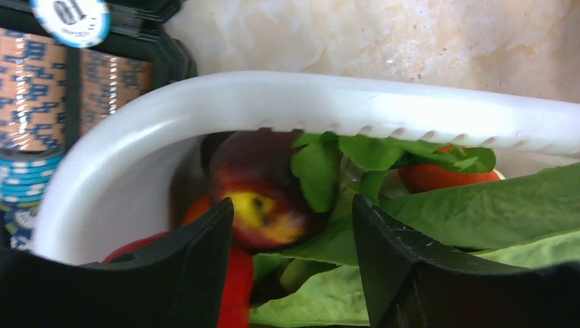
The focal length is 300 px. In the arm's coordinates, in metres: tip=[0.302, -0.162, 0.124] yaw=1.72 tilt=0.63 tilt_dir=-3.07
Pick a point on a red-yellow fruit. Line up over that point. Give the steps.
Red-yellow fruit: pixel (253, 195)
Going straight down, the gripper lands at: (294, 202)
Gap right in the image ≈ -0.022 m
Gap up in the image ≈ 0.003 m
Image right, in the arm's axes = (cos(yaw), sin(yaw)) = (cos(1.72), sin(1.72)) = (-0.149, 0.989)
Image up, in the arm's axes = (-sin(yaw), cos(yaw)) = (-0.989, -0.149)
Move = gap right * image right + gap up * image up = -0.022 * (-0.149, 0.989) + 0.003 * (-0.989, -0.149) = (0.000, -0.022) m
New position = tip + move = (0.302, -0.162) + (0.000, -0.022) = (0.302, -0.184) m
Length of the move = sqrt(0.000^2 + (-0.022)^2) = 0.022 m
Lined up already (within 0.02 m)? 0.022 >= 0.02, so no
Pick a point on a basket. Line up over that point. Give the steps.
Basket: pixel (342, 102)
Going straight down, the gripper lands at: (294, 202)
Gap right in the image ≈ 0.013 m
Gap up in the image ≈ 0.051 m
Image right, in the arm's axes = (cos(yaw), sin(yaw)) = (cos(1.72), sin(1.72)) = (-0.149, 0.989)
Image up, in the arm's axes = (-sin(yaw), cos(yaw)) = (-0.989, -0.149)
Move = gap right * image right + gap up * image up = 0.013 * (-0.149, 0.989) + 0.051 * (-0.989, -0.149) = (-0.052, 0.005) m
New position = tip + move = (0.302, -0.162) + (-0.052, 0.005) = (0.250, -0.157) m
Length of the move = sqrt((-0.052)^2 + 0.005^2) = 0.052 m
Lined up already (within 0.02 m)? 0.052 >= 0.02, so no
